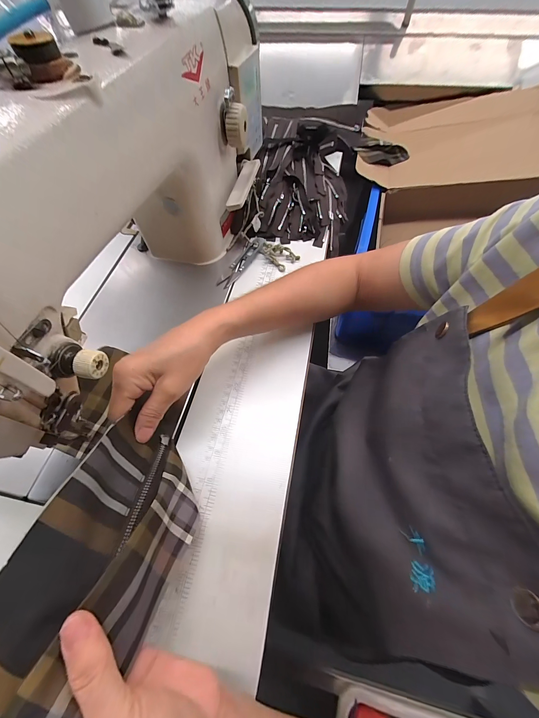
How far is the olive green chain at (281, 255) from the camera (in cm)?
40.5
